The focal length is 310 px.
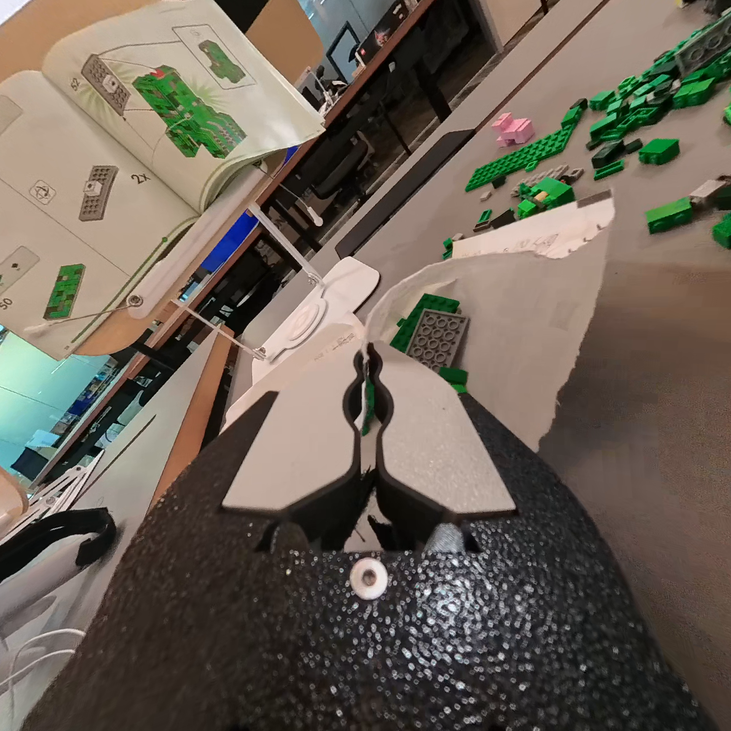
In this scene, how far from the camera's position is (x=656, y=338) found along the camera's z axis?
135 millimetres

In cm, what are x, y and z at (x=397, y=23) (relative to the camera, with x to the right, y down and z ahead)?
(15.1, -160.6, 144.1)

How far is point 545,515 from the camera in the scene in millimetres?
63

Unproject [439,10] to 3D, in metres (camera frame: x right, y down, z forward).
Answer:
(0.701, -3.384, 2.920)

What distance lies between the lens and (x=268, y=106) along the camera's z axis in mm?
321

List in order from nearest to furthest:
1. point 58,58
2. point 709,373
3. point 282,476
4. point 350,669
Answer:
point 350,669, point 282,476, point 709,373, point 58,58

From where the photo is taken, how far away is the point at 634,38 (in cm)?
28.0

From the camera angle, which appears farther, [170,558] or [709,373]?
[709,373]

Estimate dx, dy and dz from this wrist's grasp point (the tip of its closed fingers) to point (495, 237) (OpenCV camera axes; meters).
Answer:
(0.057, -0.048, -0.008)

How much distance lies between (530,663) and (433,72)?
4.686 meters

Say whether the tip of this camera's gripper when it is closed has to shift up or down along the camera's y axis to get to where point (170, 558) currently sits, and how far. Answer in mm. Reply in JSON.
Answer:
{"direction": "down", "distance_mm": 44}

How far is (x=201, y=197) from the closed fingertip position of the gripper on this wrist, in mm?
268

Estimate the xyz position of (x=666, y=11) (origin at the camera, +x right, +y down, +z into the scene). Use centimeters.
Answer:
(26.6, -31.3, 27.1)

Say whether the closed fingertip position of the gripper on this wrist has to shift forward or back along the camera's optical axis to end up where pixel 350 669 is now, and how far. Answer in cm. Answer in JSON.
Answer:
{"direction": "back", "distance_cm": 10.3}

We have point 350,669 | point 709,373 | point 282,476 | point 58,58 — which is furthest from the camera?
point 58,58

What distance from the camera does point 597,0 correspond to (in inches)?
15.05

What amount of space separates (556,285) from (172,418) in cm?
49.9

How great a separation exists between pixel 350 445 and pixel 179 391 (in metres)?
0.556

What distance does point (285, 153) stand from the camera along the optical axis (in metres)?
0.364

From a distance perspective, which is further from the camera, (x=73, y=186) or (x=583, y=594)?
(x=73, y=186)

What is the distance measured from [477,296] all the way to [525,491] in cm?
7.4

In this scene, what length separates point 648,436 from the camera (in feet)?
0.389

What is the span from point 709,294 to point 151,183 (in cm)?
42.0

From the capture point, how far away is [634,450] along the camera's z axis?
119mm

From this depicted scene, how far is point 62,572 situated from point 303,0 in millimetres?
4137

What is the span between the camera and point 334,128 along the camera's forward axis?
1464mm

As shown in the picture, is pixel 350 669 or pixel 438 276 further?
pixel 438 276
